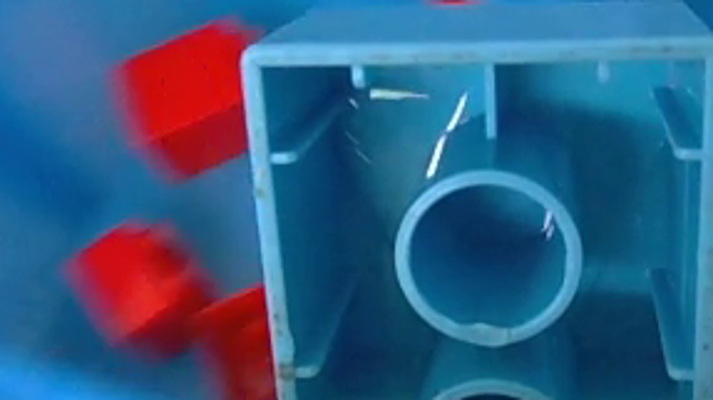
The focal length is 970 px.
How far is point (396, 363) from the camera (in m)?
0.085
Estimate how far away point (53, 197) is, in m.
0.297
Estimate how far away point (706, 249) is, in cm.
7.0
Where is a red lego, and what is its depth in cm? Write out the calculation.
Position in the image: (182, 83)
Edge pixels: (176, 37), (224, 159)
Size in pixels = √((224 − 176)² + (159 − 37)²) = 131 px
Physical size ≈ 4.3 cm
Distance = focal length × physical size / size in pixels = 970 × 4.3 / 131 = 31.8 cm
